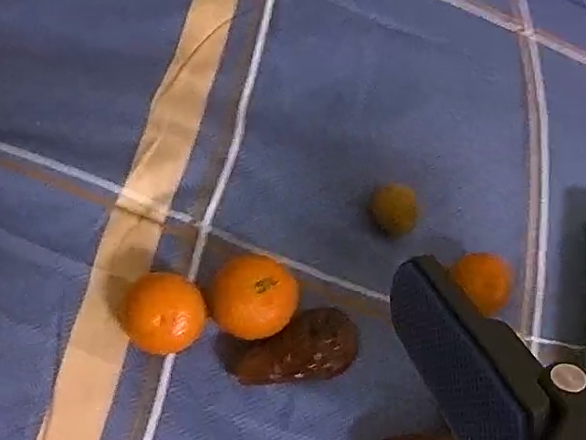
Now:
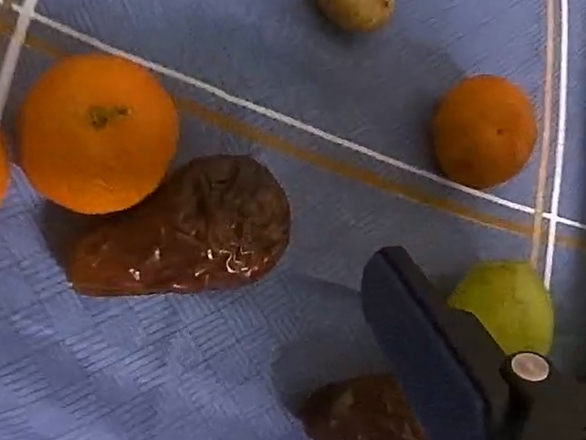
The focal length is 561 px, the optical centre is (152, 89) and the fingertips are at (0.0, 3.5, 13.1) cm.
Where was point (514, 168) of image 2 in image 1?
[496, 307]
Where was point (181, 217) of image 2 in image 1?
[301, 339]
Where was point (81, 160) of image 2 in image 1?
[250, 310]
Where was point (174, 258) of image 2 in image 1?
[297, 361]
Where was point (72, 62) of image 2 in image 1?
[240, 257]
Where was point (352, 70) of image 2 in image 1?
[394, 256]
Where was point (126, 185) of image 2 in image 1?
[272, 323]
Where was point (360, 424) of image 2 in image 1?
out of view
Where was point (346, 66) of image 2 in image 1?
[391, 254]
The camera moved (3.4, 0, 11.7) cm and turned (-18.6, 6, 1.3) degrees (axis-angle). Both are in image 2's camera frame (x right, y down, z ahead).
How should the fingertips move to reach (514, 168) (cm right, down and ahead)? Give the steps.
In image 1: (496, 307)
Lens distortion: too large to triangulate
Estimated depth ≈ 14.8 cm
Right of the camera ≈ 11.3 cm
Down from the camera ≈ 2.5 cm
From the fingertips = (right, down, depth) - fingertips = (11.3, 2.5, 14.8) - (0.0, 3.5, 13.1) = (11.3, -1.0, 1.7) cm
Is that point where the fingertips would close? no
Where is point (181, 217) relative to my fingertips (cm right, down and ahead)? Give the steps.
In image 1: (301, 339)
Lens distortion: too large to triangulate
Estimated depth ≈ 12.7 cm
Right of the camera = (x - centre x) · depth / focal length = (181 - 152) · 12.7 / 561 = 0.7 cm
Down from the camera = (y - centre y) · depth / focal length = (217 - 89) · 12.7 / 561 = 2.9 cm
From the fingertips = (right, down, depth) - fingertips = (0.7, 2.9, 12.7) - (0.0, 3.5, 13.1) = (0.7, -0.6, -0.4) cm
Is that point where the fingertips would close? yes
